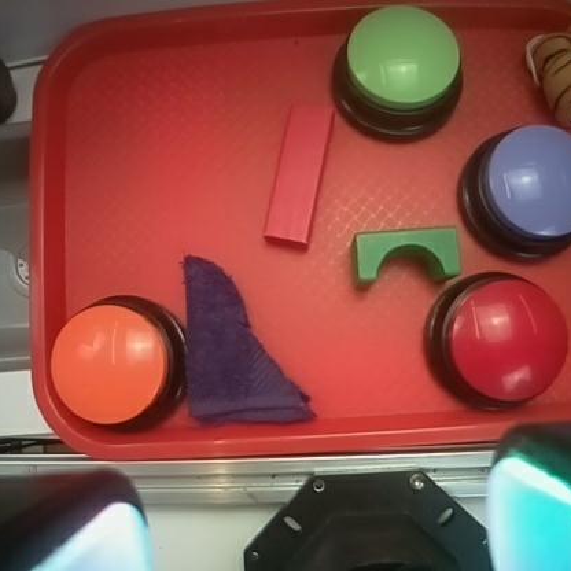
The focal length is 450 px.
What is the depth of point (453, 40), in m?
0.277
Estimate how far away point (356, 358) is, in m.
0.292
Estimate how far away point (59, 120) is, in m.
0.300
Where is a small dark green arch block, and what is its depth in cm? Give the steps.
Position in the image: (411, 250)
Edges: (355, 260), (460, 253)
Span in pixels = √((460 − 355)² + (260 − 253)²) = 105 px
Physical span ≈ 6.3 cm
Depth = focal length × physical span / span in pixels = 450 × 6.3 / 105 = 27.0 cm
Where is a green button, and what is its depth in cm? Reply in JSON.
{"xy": [402, 62], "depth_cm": 27.6}
